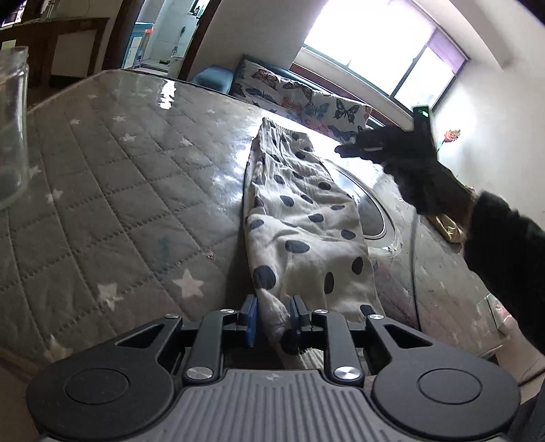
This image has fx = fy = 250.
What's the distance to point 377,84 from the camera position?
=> 2.545 meters.
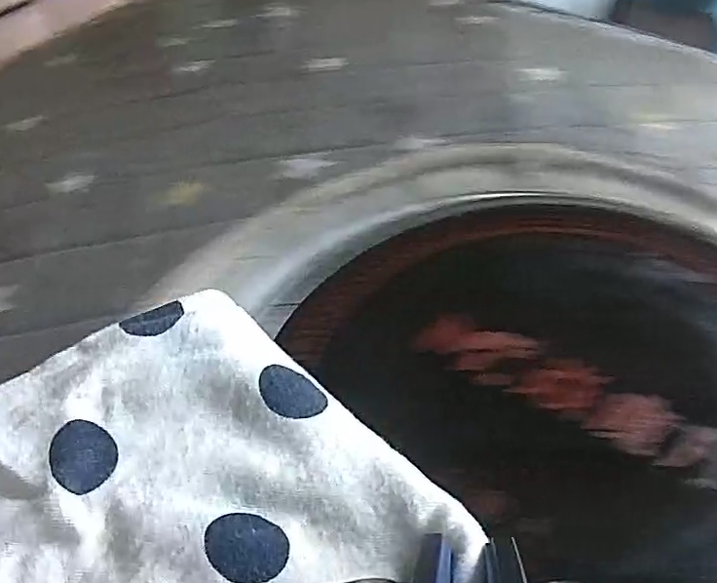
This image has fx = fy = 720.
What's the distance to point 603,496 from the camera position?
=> 0.208 meters.
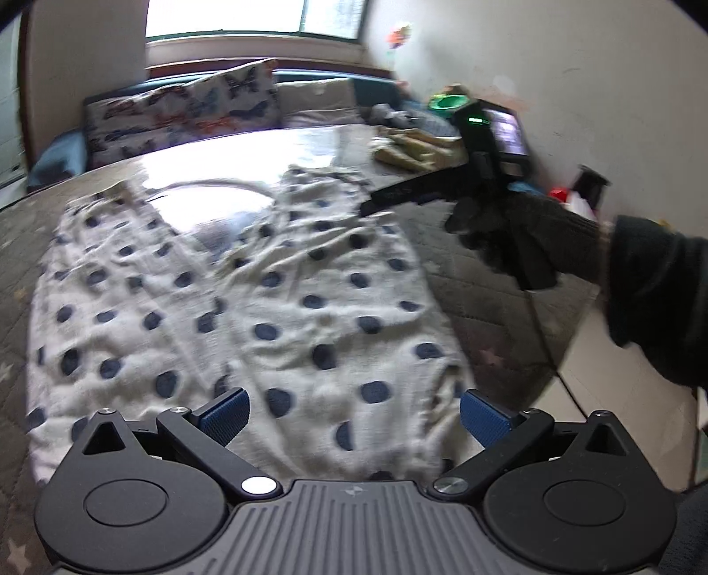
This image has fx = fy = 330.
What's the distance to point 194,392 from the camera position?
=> 0.199 meters.
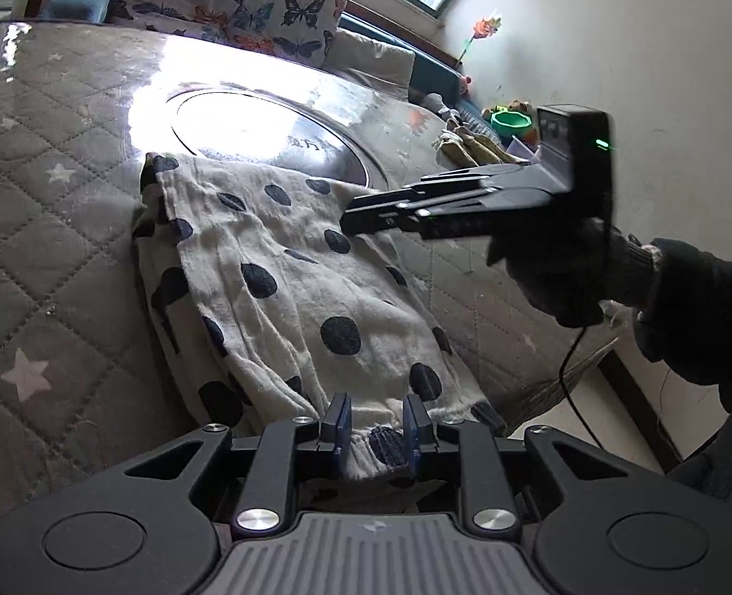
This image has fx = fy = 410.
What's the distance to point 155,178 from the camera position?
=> 0.210 meters.
